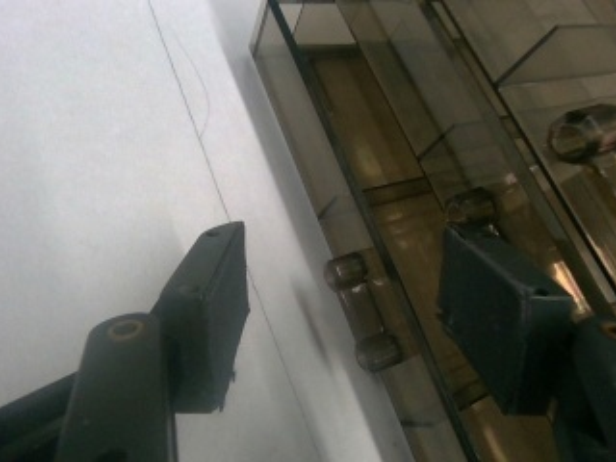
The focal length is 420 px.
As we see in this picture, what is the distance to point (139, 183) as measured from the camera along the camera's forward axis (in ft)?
0.452

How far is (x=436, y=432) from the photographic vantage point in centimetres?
11.9

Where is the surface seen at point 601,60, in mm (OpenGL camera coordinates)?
(55, 32, -78)

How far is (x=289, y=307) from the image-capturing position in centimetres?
13.8

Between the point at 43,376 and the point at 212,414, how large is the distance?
0.046m

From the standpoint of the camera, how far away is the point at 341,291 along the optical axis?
133 mm

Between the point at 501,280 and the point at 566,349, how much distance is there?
0.015m

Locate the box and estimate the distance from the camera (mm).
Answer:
(478, 116), 106 mm

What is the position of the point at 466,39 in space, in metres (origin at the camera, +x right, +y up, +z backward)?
(0.040, 0.048, -0.104)

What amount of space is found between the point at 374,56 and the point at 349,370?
10.3 cm

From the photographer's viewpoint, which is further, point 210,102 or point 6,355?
point 210,102

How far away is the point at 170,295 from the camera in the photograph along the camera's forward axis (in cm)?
7.0

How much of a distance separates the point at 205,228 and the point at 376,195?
2.42 inches

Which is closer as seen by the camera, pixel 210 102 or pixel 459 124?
pixel 459 124

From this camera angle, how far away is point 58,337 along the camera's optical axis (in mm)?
114

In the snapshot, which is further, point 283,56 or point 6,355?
point 283,56

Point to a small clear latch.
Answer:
[360, 310]

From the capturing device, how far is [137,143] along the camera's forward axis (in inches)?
5.63

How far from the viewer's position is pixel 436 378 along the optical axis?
11.3cm
